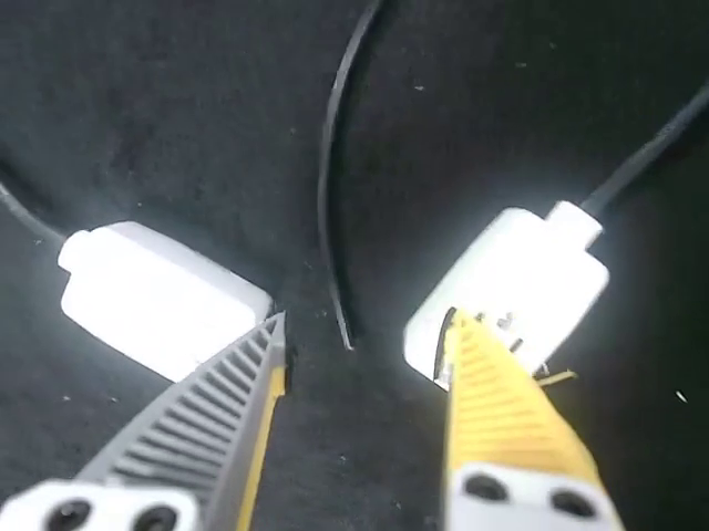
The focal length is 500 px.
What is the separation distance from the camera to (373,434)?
0.525ft

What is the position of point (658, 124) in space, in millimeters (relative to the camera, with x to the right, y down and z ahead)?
(85, -36, 135)

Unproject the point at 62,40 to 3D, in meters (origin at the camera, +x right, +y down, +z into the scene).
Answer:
(-0.081, -0.064, 0.147)

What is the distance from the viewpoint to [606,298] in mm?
145

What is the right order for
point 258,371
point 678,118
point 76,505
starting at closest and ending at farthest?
1. point 76,505
2. point 258,371
3. point 678,118

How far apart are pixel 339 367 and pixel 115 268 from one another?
0.071m

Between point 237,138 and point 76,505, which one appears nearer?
point 76,505

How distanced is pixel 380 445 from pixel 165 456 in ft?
0.302

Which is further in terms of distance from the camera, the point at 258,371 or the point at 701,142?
the point at 701,142

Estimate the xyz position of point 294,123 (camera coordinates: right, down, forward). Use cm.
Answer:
(-1.4, -3.9, 14.5)

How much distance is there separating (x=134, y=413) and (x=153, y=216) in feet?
0.218

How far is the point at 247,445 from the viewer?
0.092m

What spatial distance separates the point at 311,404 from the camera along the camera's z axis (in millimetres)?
160

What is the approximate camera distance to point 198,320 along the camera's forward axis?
0.137 meters

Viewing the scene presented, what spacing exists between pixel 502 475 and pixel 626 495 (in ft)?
0.358

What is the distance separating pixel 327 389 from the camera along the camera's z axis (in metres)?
0.159

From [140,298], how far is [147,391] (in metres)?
0.043

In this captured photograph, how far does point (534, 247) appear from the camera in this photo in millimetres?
124

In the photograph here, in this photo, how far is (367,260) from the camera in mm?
150

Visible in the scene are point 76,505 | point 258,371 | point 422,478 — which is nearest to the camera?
point 76,505

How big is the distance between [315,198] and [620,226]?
0.086m

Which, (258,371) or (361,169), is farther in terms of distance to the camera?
(361,169)

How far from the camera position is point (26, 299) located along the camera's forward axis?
0.538 ft
